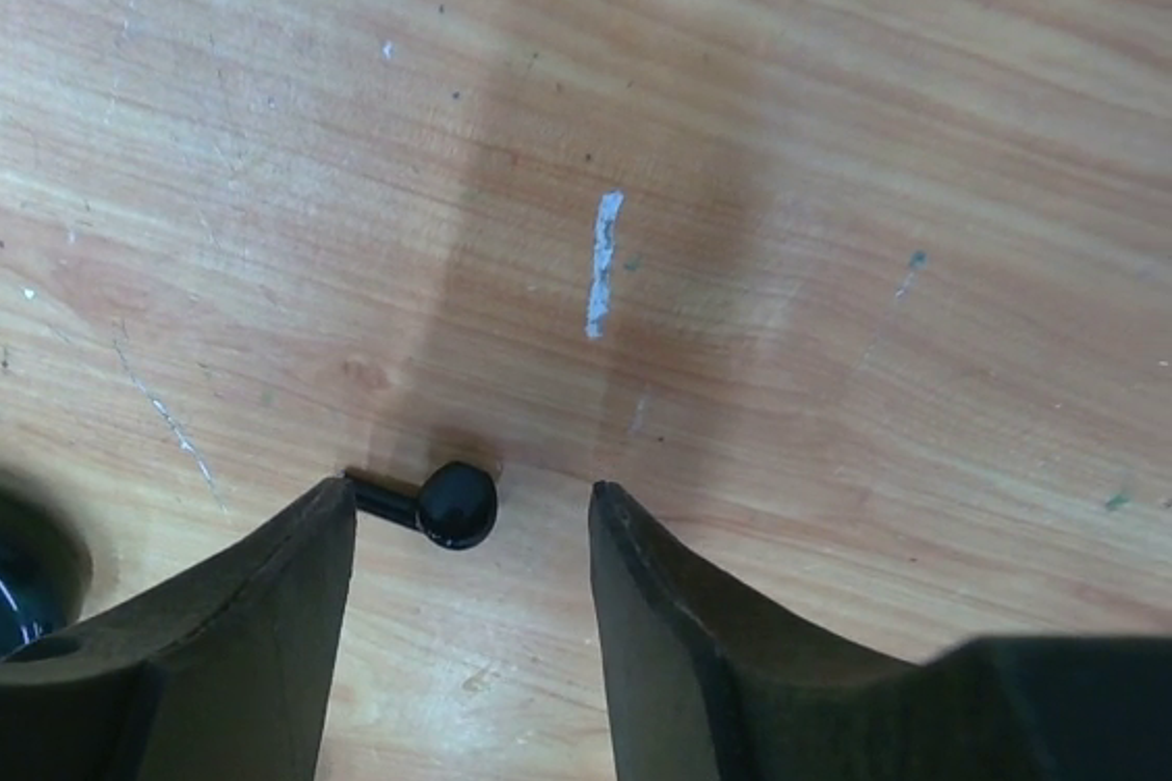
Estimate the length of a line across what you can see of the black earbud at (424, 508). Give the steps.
Actual size ≈ 2.7 cm
Edge pixels: (370, 514), (496, 502)
Apparent size = sqrt((496 - 370)^2 + (514 - 502)^2) = 127 px
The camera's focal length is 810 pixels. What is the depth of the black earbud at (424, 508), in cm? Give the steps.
Distance from the camera = focal length * actual size / apparent size = 810 * 2.7 / 127 = 17.2 cm
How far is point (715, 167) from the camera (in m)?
0.13
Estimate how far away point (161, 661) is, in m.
0.07
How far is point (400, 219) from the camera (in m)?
0.14
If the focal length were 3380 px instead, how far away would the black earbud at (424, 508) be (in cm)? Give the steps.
Distance from the camera = focal length * actual size / apparent size = 3380 * 2.7 / 127 = 71.9 cm
